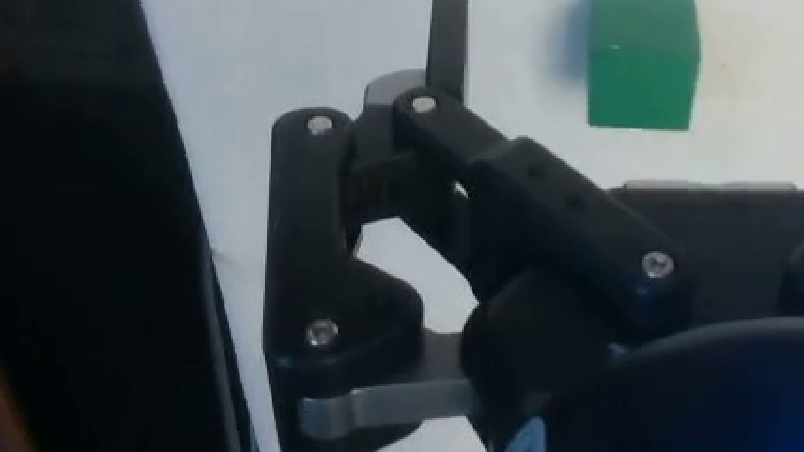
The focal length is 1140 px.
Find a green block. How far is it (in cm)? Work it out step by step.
Pixel: (643, 59)
Endpoints: (588, 58), (699, 58)
Size in the image = 699 − 588 = 111 px
Actual size ≈ 5.0 cm
Depth = focal length × actual size / size in the image = 1140 × 5.0 / 111 = 51.4 cm
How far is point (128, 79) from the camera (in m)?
1.630
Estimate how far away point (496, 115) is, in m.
0.614
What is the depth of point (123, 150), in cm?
165.4
